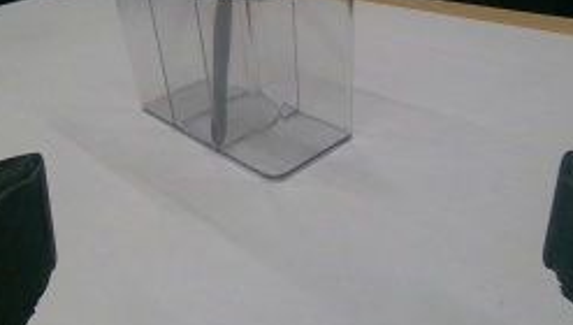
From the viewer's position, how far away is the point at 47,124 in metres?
0.308

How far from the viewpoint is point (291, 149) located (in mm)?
236

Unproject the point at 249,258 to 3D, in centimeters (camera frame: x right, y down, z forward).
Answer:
(-1.5, 3.7, 19.8)

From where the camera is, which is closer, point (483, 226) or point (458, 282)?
point (458, 282)

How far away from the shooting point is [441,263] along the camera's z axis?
0.626 feet

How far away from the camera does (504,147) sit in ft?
0.834

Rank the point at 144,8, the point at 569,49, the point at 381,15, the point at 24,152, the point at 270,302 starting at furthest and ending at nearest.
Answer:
the point at 381,15, the point at 569,49, the point at 24,152, the point at 144,8, the point at 270,302

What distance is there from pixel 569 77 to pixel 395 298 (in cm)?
21.6

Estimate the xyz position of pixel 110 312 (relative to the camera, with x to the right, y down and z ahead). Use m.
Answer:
(-0.063, 0.054, 0.179)

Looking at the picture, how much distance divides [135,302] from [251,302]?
4.2cm

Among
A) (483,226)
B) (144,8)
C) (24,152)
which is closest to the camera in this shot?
(483,226)

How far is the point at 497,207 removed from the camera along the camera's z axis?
8.52 inches

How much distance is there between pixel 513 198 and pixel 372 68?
0.152 m

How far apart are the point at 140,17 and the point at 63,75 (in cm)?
14.8

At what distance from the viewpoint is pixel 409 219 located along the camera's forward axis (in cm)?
21.3

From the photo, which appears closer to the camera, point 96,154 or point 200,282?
point 200,282

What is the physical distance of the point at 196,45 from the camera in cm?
23.3

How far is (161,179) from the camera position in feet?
0.813

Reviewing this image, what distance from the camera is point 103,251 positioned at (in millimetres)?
206

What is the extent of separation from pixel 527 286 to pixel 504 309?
15mm

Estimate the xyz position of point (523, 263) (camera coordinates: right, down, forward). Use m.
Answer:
(0.085, 0.036, 0.189)

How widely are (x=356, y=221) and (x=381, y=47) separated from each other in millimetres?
201

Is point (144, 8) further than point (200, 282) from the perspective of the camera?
Yes
